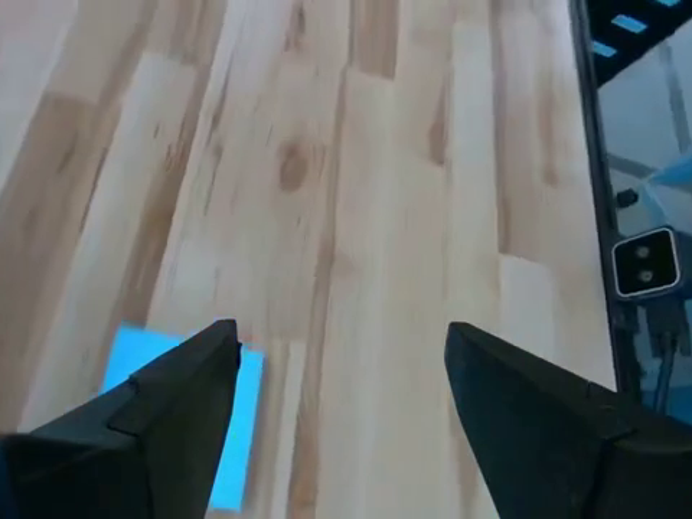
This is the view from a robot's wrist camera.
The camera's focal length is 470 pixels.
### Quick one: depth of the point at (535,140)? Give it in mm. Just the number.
404

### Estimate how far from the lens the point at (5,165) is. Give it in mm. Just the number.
238

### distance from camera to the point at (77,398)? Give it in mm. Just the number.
216

